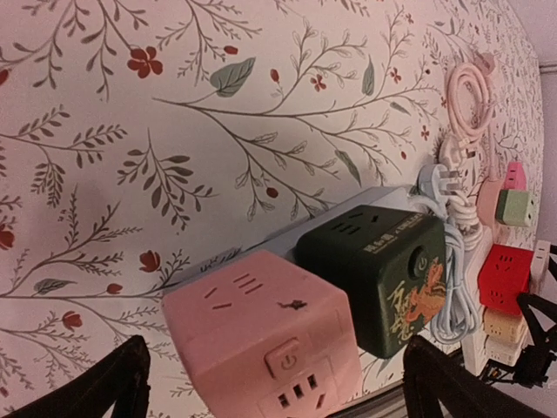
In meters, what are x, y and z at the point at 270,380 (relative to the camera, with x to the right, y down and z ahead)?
(-0.002, 0.056, 0.084)

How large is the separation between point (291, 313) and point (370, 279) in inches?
1.40

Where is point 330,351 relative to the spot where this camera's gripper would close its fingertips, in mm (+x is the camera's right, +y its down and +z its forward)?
(19, -1, 2)

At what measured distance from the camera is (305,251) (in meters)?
0.141

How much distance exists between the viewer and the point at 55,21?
10.3 centimetres

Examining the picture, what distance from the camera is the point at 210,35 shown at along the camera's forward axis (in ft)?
0.479

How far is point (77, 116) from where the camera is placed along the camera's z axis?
0.389 ft

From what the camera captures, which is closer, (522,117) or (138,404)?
(138,404)

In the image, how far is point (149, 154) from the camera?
14.0 cm

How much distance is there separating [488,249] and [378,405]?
8.87 inches

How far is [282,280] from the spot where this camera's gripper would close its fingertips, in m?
0.029

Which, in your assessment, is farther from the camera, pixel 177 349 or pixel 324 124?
pixel 324 124

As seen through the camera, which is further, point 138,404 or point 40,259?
point 40,259

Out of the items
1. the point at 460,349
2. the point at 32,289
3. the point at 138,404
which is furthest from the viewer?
the point at 460,349

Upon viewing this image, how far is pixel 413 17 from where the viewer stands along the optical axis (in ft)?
0.761

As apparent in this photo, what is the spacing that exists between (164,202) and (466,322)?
0.342 meters

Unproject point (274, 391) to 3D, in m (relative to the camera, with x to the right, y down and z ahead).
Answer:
(0.000, 0.062, 0.086)

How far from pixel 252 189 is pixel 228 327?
0.093 metres

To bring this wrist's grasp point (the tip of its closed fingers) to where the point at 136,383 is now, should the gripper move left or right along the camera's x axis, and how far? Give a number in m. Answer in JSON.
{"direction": "left", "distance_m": 0.047}

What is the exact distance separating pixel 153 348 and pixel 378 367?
21.7 centimetres

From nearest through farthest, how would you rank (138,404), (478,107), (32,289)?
1. (138,404)
2. (32,289)
3. (478,107)

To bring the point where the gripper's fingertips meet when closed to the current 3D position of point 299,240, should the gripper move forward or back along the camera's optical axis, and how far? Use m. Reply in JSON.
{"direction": "forward", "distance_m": 0.056}

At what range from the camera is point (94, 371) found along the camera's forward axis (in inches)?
2.54

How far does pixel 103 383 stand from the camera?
6.2 cm

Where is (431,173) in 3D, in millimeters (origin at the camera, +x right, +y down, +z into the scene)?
(137, -27, 236)

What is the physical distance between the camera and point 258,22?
159 millimetres

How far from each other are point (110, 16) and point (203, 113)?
77 millimetres
